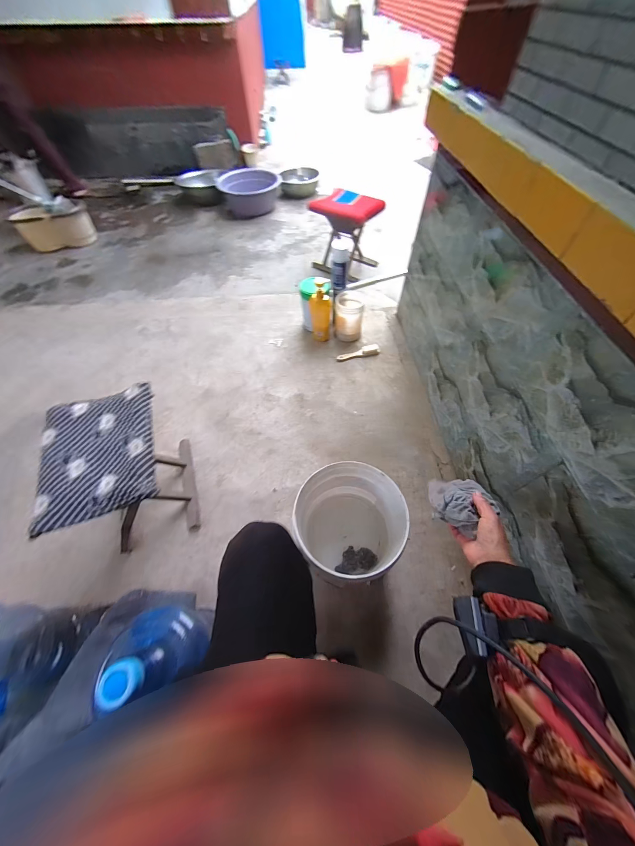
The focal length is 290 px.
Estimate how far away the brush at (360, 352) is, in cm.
126.0
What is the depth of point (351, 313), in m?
1.221
